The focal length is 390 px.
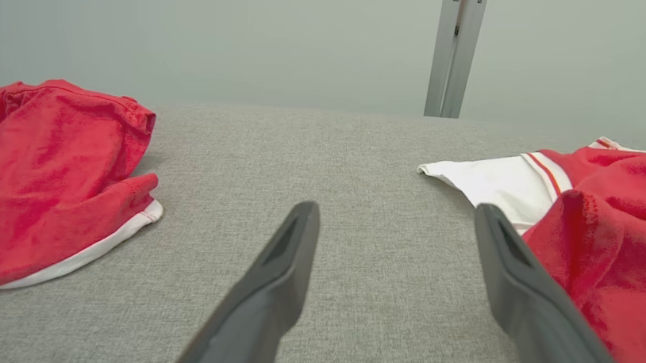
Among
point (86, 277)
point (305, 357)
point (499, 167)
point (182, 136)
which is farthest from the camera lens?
point (182, 136)

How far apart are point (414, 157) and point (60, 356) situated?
0.940ft

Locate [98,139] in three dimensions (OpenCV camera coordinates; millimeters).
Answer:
(-160, -30, 304)

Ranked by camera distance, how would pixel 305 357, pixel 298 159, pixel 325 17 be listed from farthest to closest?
pixel 325 17 → pixel 298 159 → pixel 305 357

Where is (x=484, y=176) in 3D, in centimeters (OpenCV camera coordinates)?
(13.4, -0.5, 30.7)

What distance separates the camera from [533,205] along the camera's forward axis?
27.5cm

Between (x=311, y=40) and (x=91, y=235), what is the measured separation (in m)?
0.57

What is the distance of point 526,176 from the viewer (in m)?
0.30

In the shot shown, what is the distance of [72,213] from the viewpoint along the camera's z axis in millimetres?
246

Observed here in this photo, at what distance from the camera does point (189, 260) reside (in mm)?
250

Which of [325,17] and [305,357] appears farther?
[325,17]

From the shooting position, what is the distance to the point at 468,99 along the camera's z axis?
0.76 m

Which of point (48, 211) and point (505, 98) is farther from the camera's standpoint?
point (505, 98)

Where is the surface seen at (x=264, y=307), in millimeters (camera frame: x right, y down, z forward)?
(-11, 24, 75)

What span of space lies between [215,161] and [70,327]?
0.545 ft

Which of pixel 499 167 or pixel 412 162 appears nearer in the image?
pixel 499 167

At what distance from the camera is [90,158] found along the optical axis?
0.956 feet

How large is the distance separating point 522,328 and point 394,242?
19.1cm

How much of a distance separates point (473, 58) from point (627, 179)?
547 millimetres

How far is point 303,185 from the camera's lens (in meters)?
0.31

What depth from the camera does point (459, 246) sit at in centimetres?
25.6

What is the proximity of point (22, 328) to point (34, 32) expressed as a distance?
2.361ft

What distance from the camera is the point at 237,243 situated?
261 mm
